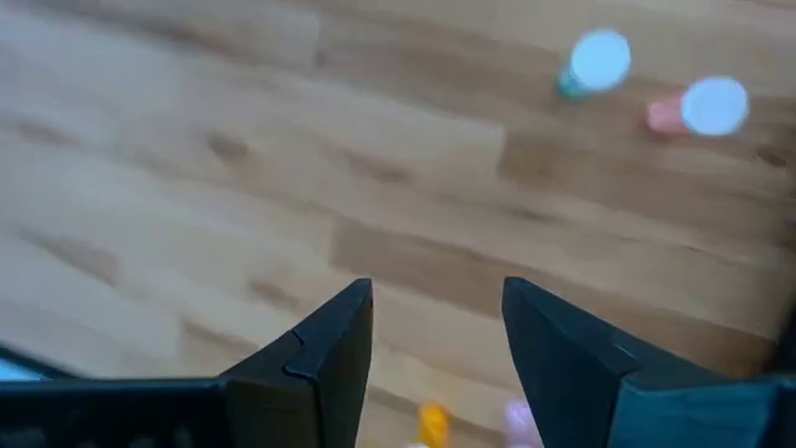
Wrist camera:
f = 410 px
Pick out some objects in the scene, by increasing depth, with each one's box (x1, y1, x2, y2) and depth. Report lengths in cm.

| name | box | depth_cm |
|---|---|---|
| pink bottle with white cap | [646, 76, 749, 137] | 19.2 |
| teal bottle with white cap | [557, 29, 632, 98] | 19.7 |

